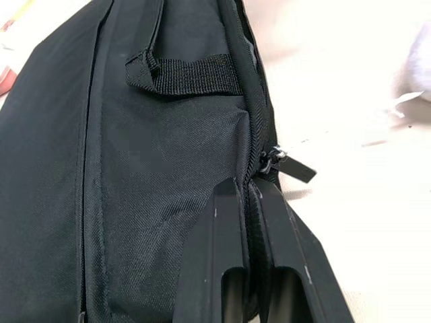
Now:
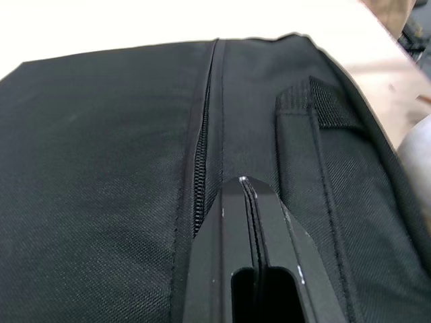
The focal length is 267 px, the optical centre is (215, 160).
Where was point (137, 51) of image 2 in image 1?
out of view
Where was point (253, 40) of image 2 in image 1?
out of view
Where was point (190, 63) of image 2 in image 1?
out of view
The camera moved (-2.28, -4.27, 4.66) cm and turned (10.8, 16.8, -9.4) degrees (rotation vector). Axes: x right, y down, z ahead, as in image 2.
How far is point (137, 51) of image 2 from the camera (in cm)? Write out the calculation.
Same point in image 1: out of view, so can't triangulate
Depth by eye ≈ 20.3 cm
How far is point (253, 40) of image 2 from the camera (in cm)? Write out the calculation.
Same point in image 1: out of view, so can't triangulate
Depth by eye ≈ 20.0 cm
